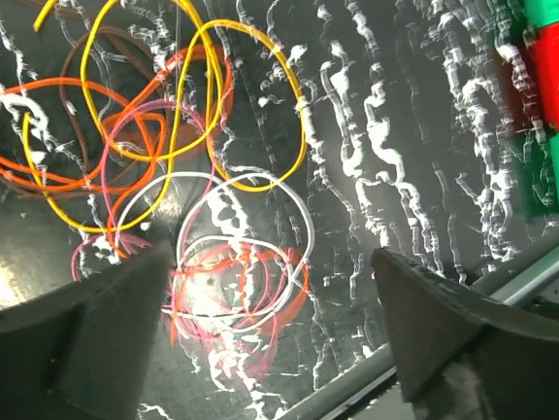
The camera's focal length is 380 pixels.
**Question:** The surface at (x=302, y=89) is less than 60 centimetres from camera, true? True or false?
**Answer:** true

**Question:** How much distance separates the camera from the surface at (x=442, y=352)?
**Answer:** I'd estimate 9.4 centimetres.

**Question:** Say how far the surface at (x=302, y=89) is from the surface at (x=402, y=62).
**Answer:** About 12.1 centimetres.

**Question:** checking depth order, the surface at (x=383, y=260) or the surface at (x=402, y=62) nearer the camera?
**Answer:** Should be the surface at (x=383, y=260).

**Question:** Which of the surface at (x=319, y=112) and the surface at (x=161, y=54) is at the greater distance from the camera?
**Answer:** The surface at (x=319, y=112), I'd say.

